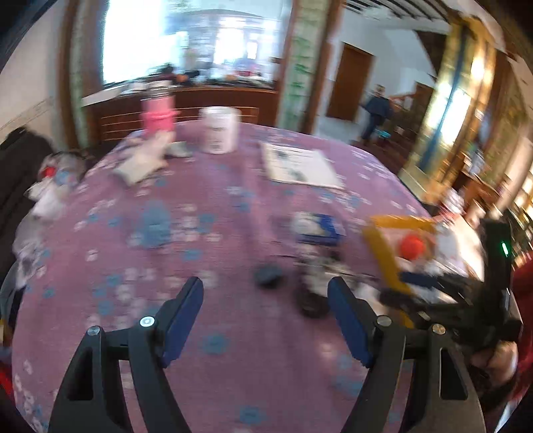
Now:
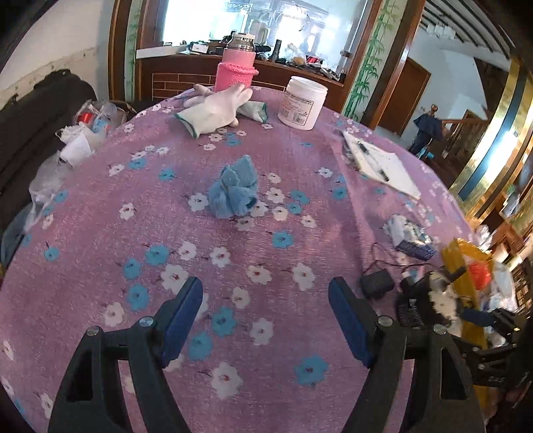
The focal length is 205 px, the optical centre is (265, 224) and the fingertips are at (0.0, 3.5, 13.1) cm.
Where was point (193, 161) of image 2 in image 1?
[131, 207]
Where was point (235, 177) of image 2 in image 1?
[151, 218]
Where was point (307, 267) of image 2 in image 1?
[211, 271]
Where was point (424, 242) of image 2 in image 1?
[328, 230]
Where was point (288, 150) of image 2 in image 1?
[203, 179]
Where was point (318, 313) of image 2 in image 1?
[221, 303]
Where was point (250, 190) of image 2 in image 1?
[160, 225]
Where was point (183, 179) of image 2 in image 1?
[125, 223]
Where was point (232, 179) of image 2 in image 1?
[149, 219]
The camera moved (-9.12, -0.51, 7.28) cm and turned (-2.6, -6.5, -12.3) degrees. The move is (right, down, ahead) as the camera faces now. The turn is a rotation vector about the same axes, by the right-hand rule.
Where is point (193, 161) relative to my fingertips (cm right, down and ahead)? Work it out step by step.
In image 1: (131, 207)
Lens distortion: too large to triangulate
Estimated depth ≈ 25.0 cm
Right of the camera ≈ -9.6 cm
Down from the camera ≈ -8.4 cm
Offset = (right, down, depth) − fingertips = (-9.6, -8.4, 25.0) − (0.0, 3.5, 13.1) = (-9.6, -11.9, 11.9) cm
Between the fingers? no
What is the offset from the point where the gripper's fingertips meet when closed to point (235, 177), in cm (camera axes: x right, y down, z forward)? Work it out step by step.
In image 1: (151, 218)
Lens distortion: too large to triangulate
Estimated depth ≈ 18.3 cm
Right of the camera = (x − centre x) × depth ÷ focal length = (235 − 265) × 18.3 ÷ 205 = -2.7 cm
Down from the camera = (y − centre y) × depth ÷ focal length = (177 − 224) × 18.3 ÷ 205 = -4.2 cm
Offset = (right, down, depth) − fingertips = (-2.7, -4.2, 18.3) − (0.0, 3.5, 13.1) = (-2.7, -7.7, 5.2) cm
Between the fingers? no
